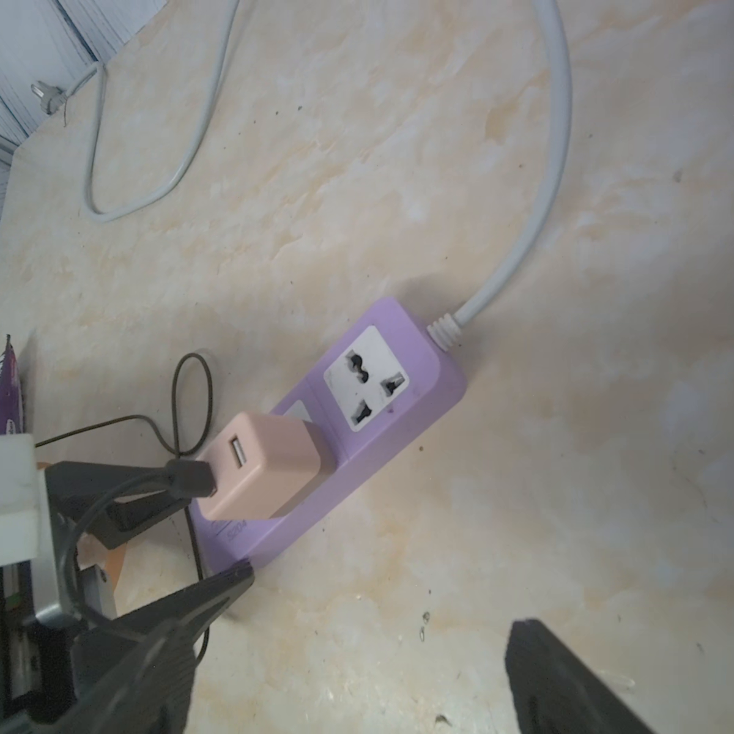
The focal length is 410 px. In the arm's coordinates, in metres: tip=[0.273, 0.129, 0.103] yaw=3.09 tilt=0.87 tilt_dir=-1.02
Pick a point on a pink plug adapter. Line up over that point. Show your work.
Pink plug adapter: pixel (264, 464)
Where the gripper would land: (475, 560)
Error right in the image ~ -0.060 m
Error up in the image ~ 0.035 m
Image right, in the arm's axes = (cos(yaw), sin(yaw)) = (cos(3.09), sin(3.09)) = (-0.999, 0.052)
Image up, in the arm's axes = (-sin(yaw), cos(yaw)) = (-0.052, -0.999)
Move = error right * image right + error up * image up = -0.060 * (-0.999, 0.052) + 0.035 * (-0.052, -0.999) = (0.058, -0.038) m
Goal = tip + move = (0.273, 0.129) + (0.058, -0.038) = (0.331, 0.091) m
Distance to move = sqrt(0.058**2 + (-0.038)**2) = 0.069 m
Lined up before the move (within 0.02 m)? 0.069 >= 0.02, so no
